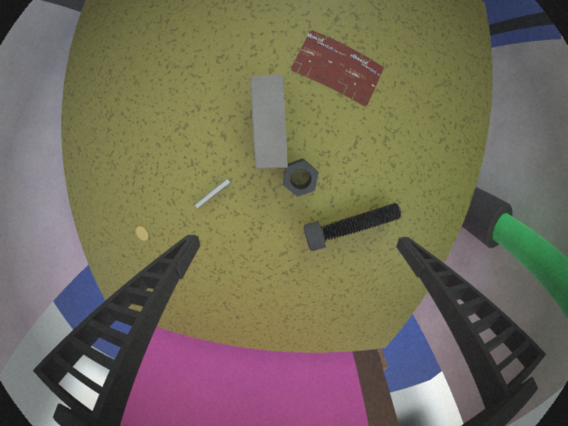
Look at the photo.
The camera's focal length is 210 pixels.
the coin left or right of hand: left
hand move to the card: right: 45mm; up: 113mm; forward: 133mm
end effector centering move for the block: left: 21mm; up: 54mm
the coin forward distance from tips along the approach axis: 123mm
the bolt lateral offset from the fingertips: right: 61mm
jaw tip to the nut distance: 118mm
up/down move to align with the spot at (138, 50) (tool frame): up: 166mm
forward distance from the jaw tips along the approach axis to the bolt: 104mm
